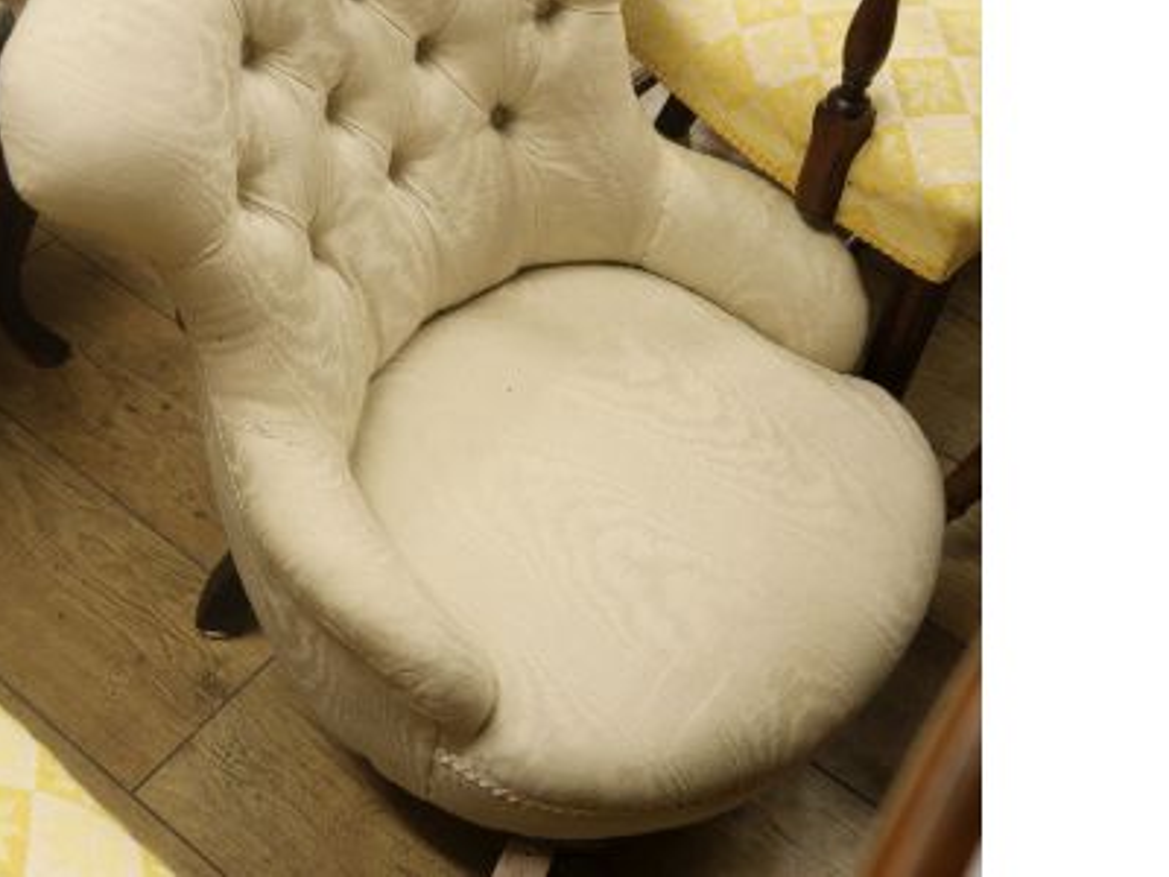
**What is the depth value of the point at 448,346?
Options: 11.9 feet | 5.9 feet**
5.9 feet

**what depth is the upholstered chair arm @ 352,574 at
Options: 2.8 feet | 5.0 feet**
5.0 feet

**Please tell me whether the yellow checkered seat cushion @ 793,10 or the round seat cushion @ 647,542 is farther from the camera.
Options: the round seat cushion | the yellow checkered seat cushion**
the yellow checkered seat cushion

